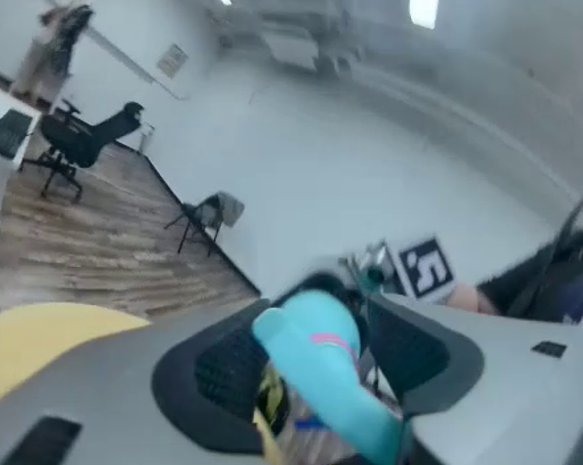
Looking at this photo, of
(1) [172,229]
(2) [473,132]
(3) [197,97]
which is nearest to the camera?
(2) [473,132]

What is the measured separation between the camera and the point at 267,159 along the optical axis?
2802mm

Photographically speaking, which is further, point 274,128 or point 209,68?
point 209,68

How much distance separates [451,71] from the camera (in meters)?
1.53

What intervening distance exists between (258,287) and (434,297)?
8.730ft

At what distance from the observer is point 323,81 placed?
101.36 inches

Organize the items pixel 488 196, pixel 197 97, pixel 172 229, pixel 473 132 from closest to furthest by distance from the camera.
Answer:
pixel 473 132
pixel 488 196
pixel 172 229
pixel 197 97

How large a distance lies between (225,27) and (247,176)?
3.35 m

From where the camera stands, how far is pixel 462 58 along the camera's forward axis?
1.29m

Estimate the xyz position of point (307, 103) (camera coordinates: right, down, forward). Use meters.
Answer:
(0.206, -1.973, 2.649)

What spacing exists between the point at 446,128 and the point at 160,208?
425.6cm

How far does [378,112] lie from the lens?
226.5 cm

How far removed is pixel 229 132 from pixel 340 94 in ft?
6.43

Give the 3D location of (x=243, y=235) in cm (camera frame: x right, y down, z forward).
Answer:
(-67.0, 5.4, 282.7)

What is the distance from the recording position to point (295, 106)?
2.71 metres

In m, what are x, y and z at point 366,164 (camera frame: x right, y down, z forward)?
(0.957, -0.857, 2.309)

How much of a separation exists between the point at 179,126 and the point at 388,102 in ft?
13.30

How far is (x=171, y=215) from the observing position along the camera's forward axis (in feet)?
9.36

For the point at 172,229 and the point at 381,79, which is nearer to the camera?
the point at 381,79

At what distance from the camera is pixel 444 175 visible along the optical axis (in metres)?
1.96

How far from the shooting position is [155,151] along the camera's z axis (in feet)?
12.45

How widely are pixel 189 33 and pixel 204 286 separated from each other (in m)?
4.75

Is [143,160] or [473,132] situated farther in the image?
[143,160]
